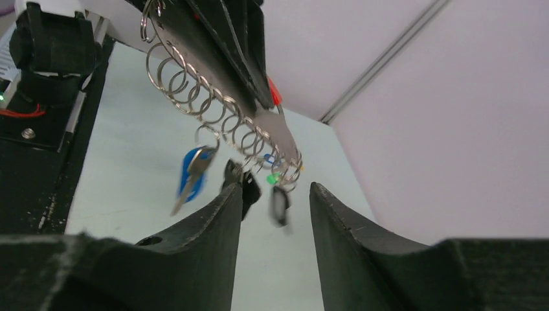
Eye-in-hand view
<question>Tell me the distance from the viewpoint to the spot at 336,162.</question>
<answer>86.0 cm</answer>
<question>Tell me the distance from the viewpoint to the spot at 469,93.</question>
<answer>67.2 cm</answer>
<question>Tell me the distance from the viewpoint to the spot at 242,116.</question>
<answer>17.2 cm</answer>
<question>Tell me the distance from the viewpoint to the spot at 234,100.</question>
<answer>17.2 cm</answer>
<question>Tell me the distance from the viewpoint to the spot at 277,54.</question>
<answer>81.1 cm</answer>
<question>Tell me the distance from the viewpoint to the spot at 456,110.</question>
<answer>68.7 cm</answer>
